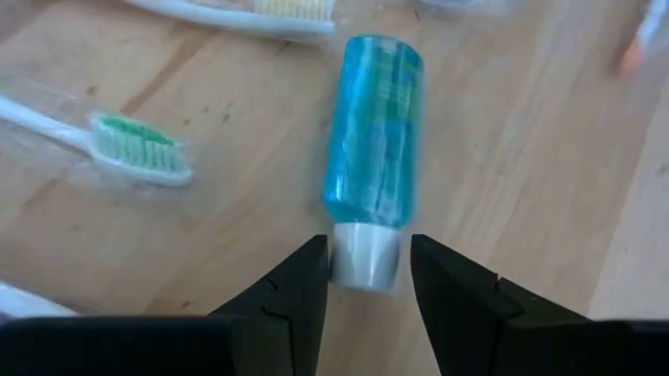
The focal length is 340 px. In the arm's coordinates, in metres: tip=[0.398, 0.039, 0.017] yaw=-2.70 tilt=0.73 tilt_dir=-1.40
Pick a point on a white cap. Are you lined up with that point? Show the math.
White cap: at (365, 256)
Where the gripper would land if it went straight down: (368, 247)
Offset right in the image ≈ -0.003 m
Offset up in the image ≈ -0.003 m
Image right, in the arm's axes = (cos(yaw), sin(yaw)) = (cos(-2.70), sin(-2.70)) = (-0.904, -0.427)
Image up, in the arm's axes = (-sin(yaw), cos(yaw)) = (0.427, -0.904)
Move = offset right · image right + offset up · image up = -0.003 · (-0.904, -0.427) + (-0.003) · (0.427, -0.904) = (0.001, 0.004) m
Goal = tip + move = (0.398, 0.039) + (0.001, 0.004) = (0.399, 0.043) m
Length of the move = √(0.001² + 0.004²) = 0.004 m
Lined up (within 0.02 m)? 0.004 < 0.02, so yes
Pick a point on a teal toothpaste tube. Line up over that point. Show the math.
Teal toothpaste tube: at (373, 124)
Where the gripper would land if it went straight down: (368, 247)
Offset right in the image ≈ -0.003 m
Offset up in the image ≈ 0.036 m
Image right, in the arm's axes = (cos(yaw), sin(yaw)) = (cos(-2.70), sin(-2.70)) = (-0.904, -0.427)
Image up, in the arm's axes = (-sin(yaw), cos(yaw)) = (0.427, -0.904)
Move = offset right · image right + offset up · image up = -0.003 · (-0.904, -0.427) + 0.036 · (0.427, -0.904) = (0.018, -0.031) m
Goal = tip + move = (0.398, 0.039) + (0.018, -0.031) = (0.416, 0.008) m
Length of the move = √(0.018² + (-0.031)²) = 0.036 m
Lined up to begin with (within 0.02 m)? 0.036 ≥ 0.02, so no
